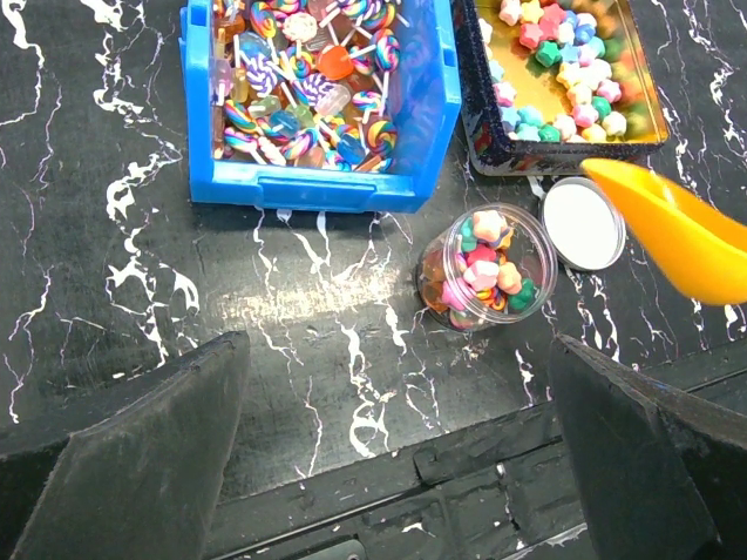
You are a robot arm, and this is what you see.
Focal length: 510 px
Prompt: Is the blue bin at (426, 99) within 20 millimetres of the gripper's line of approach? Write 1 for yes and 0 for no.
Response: 0

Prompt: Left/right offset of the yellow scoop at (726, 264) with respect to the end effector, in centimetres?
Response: right by 16.0 centimetres

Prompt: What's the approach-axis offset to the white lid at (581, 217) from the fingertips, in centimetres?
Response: 25.3 centimetres

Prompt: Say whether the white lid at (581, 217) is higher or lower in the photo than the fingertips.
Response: higher

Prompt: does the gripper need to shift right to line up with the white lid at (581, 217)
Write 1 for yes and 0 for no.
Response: 1

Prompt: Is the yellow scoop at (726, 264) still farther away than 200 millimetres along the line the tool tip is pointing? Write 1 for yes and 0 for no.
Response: 0

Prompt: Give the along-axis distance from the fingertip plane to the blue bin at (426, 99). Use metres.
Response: 0.215 metres

